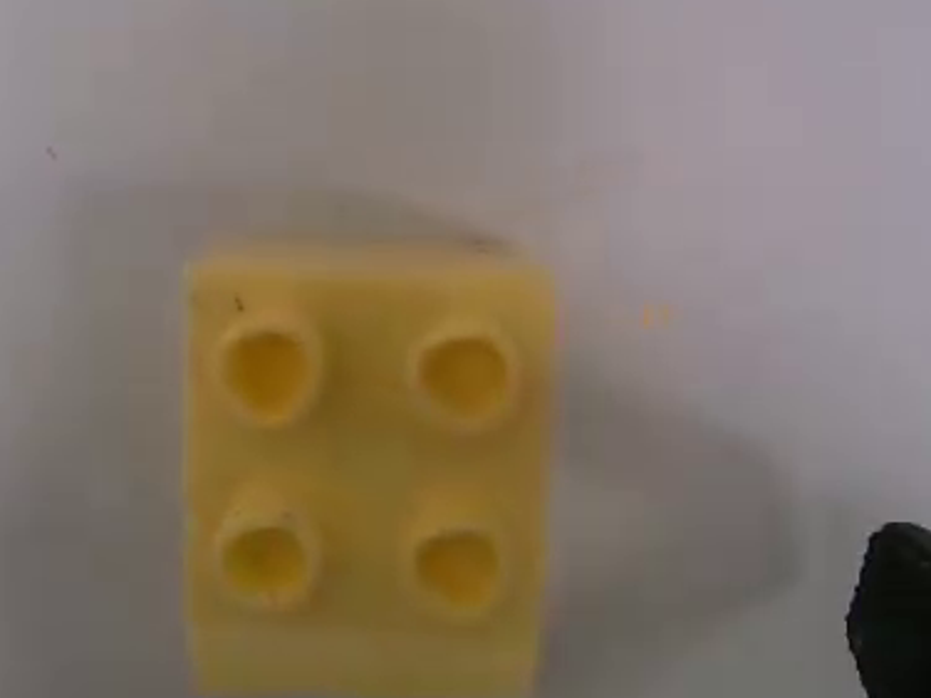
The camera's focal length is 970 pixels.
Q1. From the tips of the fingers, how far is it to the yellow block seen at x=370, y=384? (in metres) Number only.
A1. 0.025

